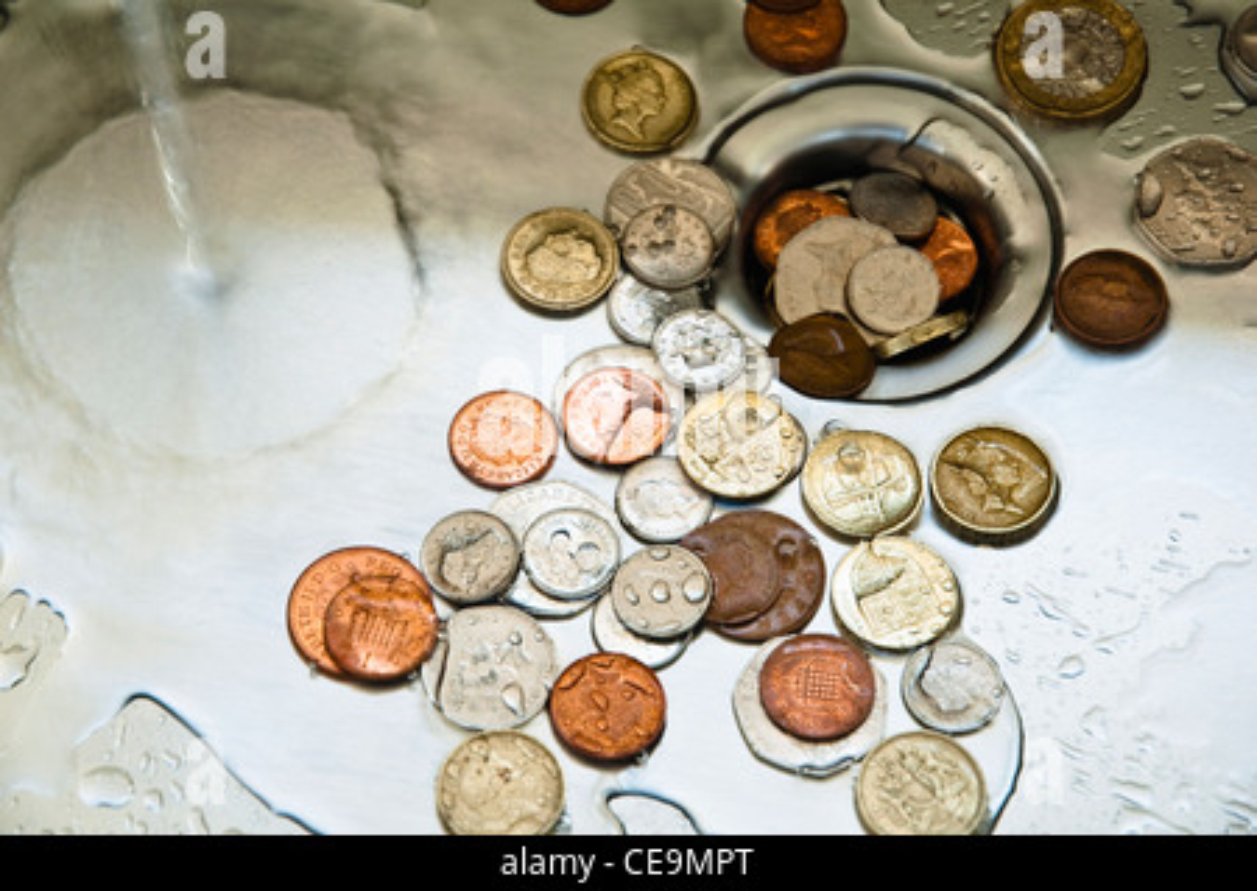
The distance from the camera to the copper coin at pixel x=331, y=587 is 41.5 cm.
The estimated depth of the gold coloured coin at pixel x=638, y=101 from the camera is 45.6 cm.
Measured in 3D, the distance from the gold coloured coin at pixel x=638, y=101 to the silver coin at pixel x=493, y=668 is 11.9 cm.
